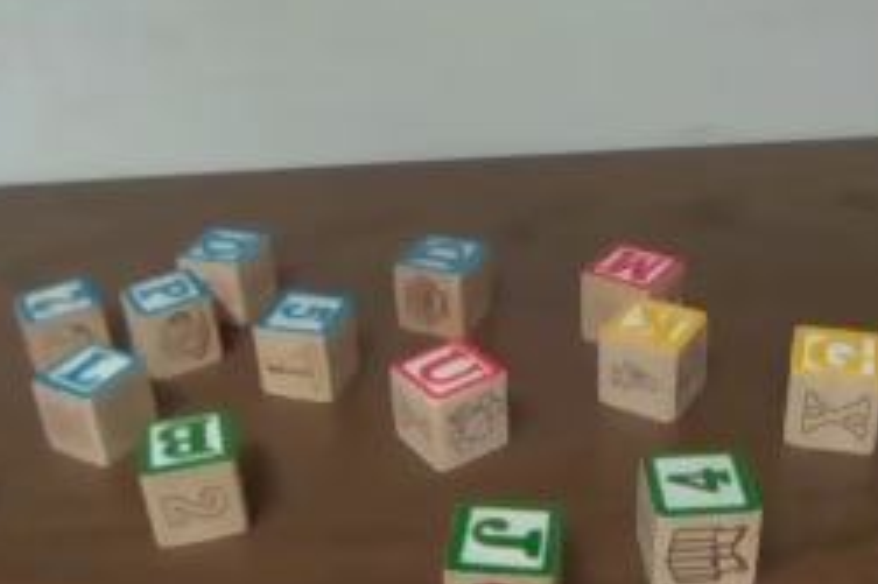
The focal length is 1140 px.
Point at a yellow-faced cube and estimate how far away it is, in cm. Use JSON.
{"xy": [834, 396], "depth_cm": 37.7}
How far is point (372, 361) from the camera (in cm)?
45.8
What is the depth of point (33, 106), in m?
0.623
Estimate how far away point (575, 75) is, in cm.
60.4
